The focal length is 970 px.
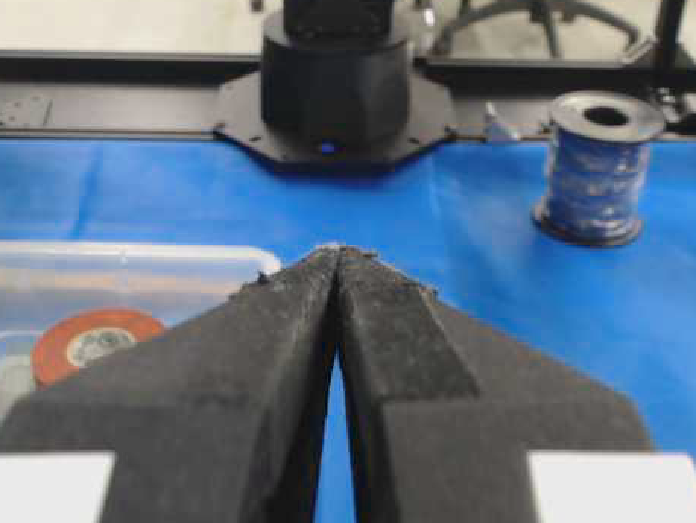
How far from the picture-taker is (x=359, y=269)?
14.7 cm

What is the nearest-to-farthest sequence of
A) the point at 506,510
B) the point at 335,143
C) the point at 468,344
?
the point at 506,510 < the point at 468,344 < the point at 335,143

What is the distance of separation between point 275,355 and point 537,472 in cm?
3.7

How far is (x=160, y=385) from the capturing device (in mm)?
98

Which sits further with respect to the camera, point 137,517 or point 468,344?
point 468,344

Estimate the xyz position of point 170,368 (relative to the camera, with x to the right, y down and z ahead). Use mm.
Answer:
(-19, 11, 103)

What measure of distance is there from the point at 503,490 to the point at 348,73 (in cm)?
64.7

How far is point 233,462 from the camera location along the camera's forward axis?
87 mm

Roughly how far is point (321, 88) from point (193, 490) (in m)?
0.65

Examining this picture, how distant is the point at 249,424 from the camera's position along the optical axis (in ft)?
0.30

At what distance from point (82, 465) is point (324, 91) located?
0.65 meters

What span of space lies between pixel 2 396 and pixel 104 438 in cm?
46.2

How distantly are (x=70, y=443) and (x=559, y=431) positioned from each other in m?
0.04

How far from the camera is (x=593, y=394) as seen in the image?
94 millimetres

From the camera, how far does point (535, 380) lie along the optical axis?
3.89 inches

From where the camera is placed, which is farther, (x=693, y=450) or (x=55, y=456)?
(x=693, y=450)

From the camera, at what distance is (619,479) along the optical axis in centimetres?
7.9

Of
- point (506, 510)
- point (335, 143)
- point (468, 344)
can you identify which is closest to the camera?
point (506, 510)

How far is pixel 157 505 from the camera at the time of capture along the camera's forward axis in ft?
0.26

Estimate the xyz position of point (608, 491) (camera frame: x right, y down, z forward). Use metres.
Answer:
(0.021, 0.018, 0.078)

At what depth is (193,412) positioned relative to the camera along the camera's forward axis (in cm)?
9.2

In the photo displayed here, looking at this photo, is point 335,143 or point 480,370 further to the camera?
point 335,143

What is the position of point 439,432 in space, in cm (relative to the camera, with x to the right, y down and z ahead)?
(0.8, 1.6, 8.9)
